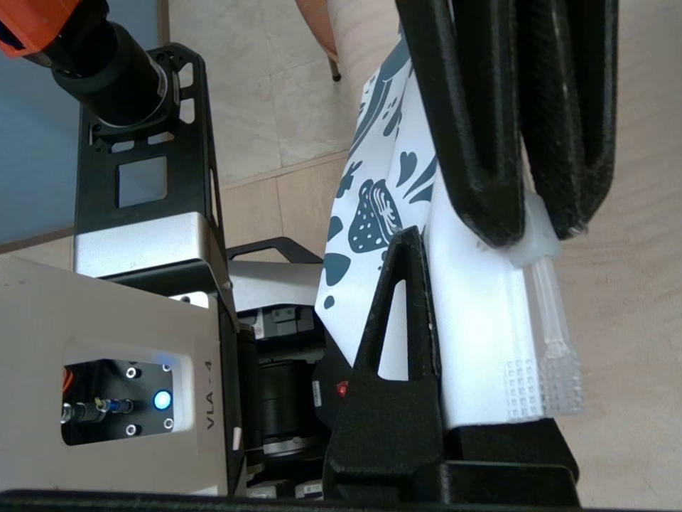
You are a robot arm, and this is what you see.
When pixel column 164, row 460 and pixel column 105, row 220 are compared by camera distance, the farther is pixel column 105, row 220.
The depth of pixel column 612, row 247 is 22 centimetres.
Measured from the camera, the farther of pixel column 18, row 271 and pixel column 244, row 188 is pixel column 244, row 188.
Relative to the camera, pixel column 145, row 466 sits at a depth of 33 centimetres.
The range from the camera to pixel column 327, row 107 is 132 centimetres.
